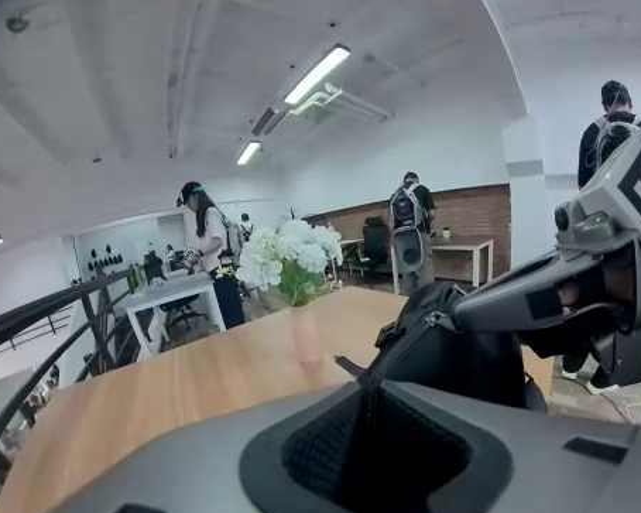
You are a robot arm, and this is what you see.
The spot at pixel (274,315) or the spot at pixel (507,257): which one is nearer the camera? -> The spot at pixel (274,315)
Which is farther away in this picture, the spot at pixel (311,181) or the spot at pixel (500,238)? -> The spot at pixel (311,181)
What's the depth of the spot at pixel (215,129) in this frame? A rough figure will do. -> 4.1 meters
